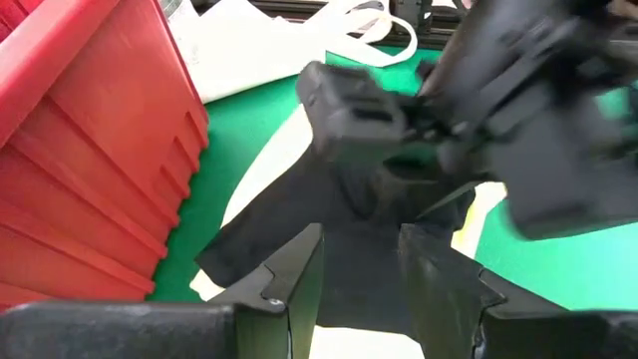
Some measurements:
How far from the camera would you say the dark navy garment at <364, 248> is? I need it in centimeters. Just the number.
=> 24.8
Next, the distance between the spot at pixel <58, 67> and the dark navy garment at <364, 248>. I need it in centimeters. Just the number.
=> 21.4
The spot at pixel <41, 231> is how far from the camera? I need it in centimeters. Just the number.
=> 16.6
